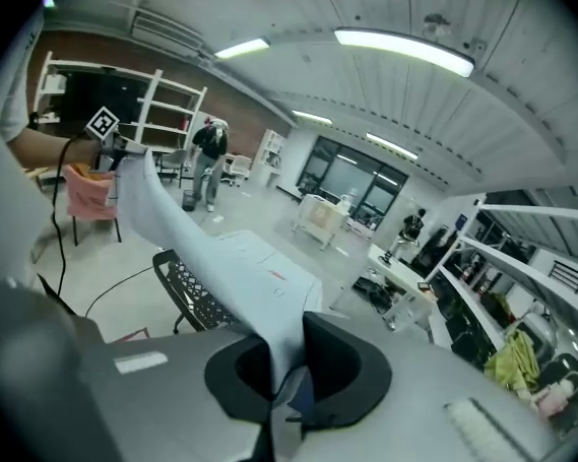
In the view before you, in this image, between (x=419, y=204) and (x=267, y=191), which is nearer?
(x=419, y=204)

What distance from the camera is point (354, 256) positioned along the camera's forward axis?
309.9 cm

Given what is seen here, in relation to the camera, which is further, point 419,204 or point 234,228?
point 419,204

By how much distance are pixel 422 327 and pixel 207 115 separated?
17.637ft

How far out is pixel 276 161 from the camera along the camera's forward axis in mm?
5421

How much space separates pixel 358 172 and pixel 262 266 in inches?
196.62

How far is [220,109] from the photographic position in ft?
10.488

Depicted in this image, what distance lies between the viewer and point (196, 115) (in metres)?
2.513

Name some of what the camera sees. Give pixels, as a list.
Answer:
- tablecloth (220, 253)

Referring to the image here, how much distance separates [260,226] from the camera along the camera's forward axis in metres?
2.640

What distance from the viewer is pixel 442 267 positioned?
122.0 centimetres

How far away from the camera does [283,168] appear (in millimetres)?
5734

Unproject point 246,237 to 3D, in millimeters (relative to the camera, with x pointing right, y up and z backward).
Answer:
(-271, -38, -964)

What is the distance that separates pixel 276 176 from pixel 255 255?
5.465 meters

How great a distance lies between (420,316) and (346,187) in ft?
15.012

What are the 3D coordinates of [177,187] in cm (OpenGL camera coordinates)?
(-215.6, 84.6, -260.6)

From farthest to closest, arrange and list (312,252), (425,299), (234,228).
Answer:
(312,252)
(234,228)
(425,299)

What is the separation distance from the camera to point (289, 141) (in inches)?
214.41
